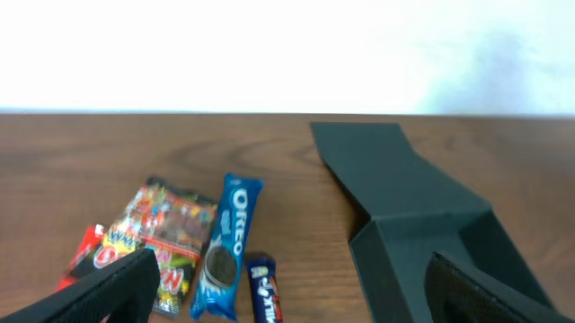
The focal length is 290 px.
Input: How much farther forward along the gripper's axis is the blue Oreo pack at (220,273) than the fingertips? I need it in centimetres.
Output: 16.0
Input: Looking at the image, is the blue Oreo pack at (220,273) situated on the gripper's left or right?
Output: left
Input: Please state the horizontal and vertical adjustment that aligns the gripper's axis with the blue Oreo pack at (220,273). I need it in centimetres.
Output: 7.5 to the left and 17.6 down
